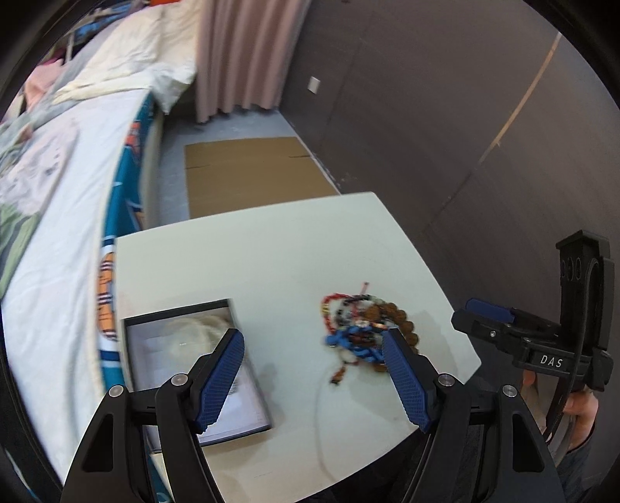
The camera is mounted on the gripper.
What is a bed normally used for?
sleeping or resting
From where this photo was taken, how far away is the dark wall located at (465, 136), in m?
0.507
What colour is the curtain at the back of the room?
The curtain is a dusty pink.
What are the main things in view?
table, open box, beaded jewellery, bed, curtain, gripper
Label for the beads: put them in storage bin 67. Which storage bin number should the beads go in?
The beads should go in storage bin 67.
